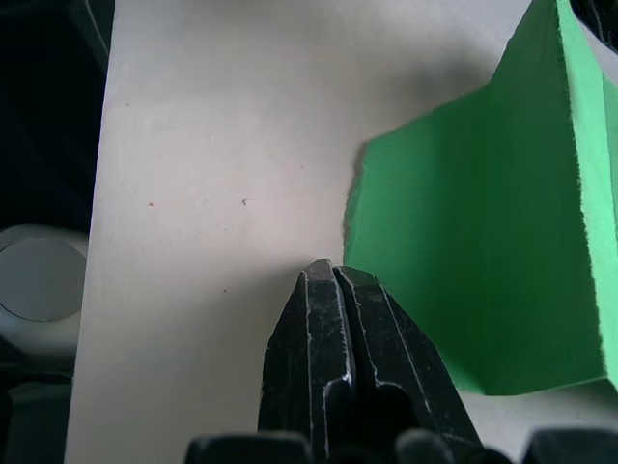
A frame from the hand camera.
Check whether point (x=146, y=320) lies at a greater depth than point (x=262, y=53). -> No
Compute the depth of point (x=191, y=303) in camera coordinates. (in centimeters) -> 9.8
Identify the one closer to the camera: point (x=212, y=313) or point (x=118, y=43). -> point (x=212, y=313)
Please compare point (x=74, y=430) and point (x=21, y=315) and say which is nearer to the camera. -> point (x=74, y=430)
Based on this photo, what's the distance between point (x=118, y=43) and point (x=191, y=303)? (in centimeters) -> 10.7
